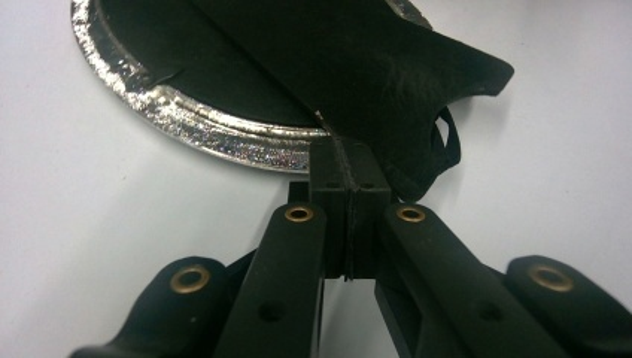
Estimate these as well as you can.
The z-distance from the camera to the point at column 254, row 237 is 0.103m.
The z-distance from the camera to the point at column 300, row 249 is 0.064m.
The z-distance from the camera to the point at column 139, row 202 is 0.107m.
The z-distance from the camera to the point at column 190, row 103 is 0.105m.
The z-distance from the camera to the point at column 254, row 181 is 0.105m.
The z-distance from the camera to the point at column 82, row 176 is 0.110m.
